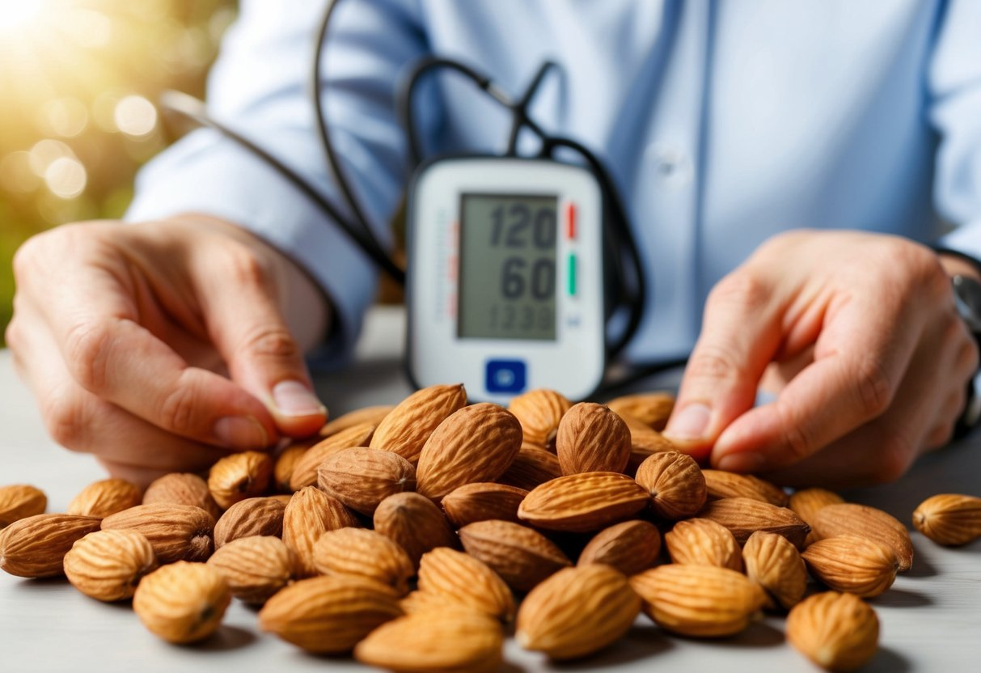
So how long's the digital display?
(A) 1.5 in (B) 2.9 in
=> (B)
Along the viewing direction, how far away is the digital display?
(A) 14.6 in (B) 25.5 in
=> (B)
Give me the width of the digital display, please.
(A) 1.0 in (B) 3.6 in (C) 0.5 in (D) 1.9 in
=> (D)
